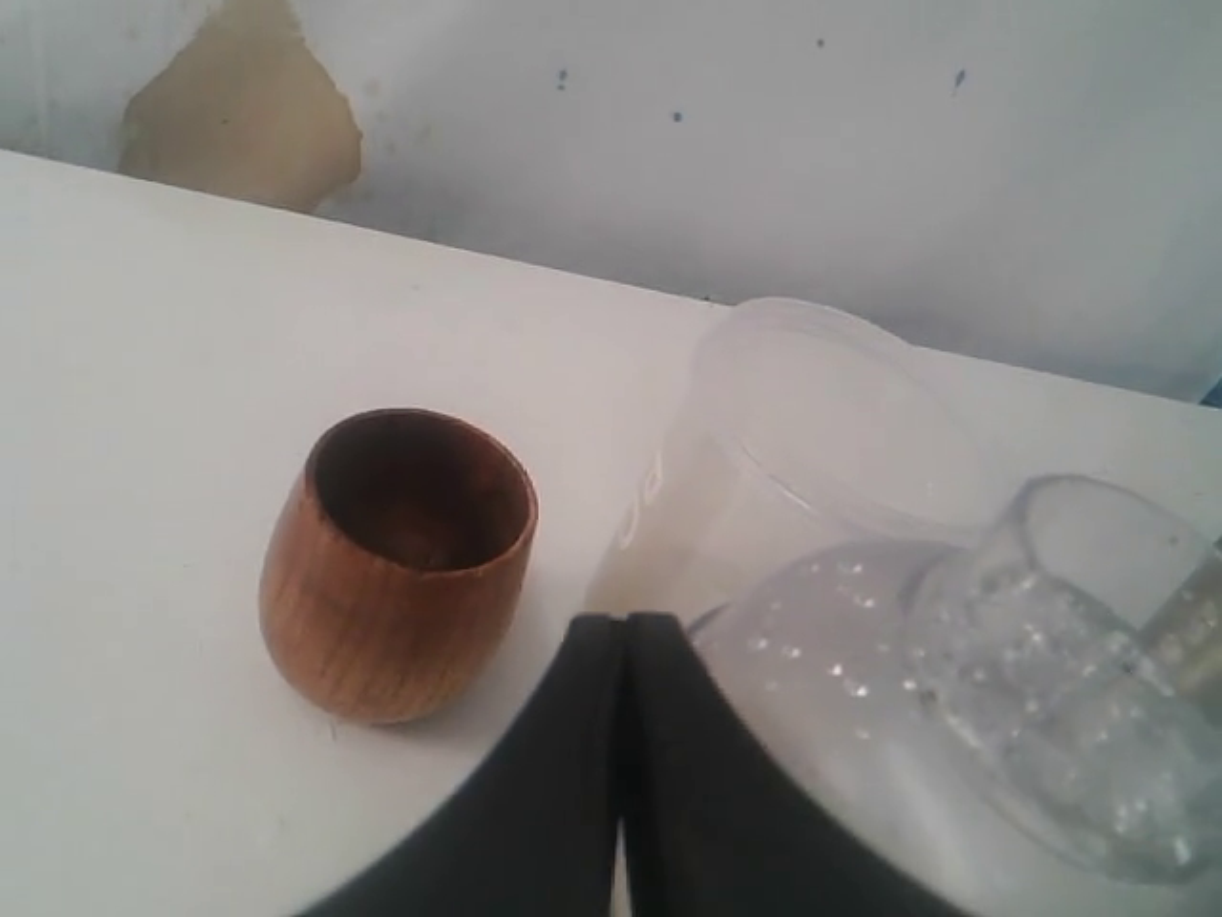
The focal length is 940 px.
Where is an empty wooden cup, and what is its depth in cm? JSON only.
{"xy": [400, 566], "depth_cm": 24.3}
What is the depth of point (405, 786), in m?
0.280
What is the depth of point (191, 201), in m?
0.467
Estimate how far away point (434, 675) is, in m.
0.265
